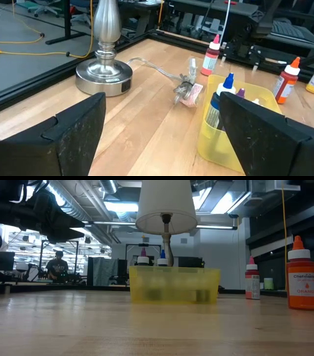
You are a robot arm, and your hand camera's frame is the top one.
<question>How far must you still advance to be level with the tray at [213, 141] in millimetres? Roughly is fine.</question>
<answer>121 mm.</answer>
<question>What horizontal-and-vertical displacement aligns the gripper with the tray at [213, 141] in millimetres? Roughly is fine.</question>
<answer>Right by 80 mm, down by 129 mm.</answer>
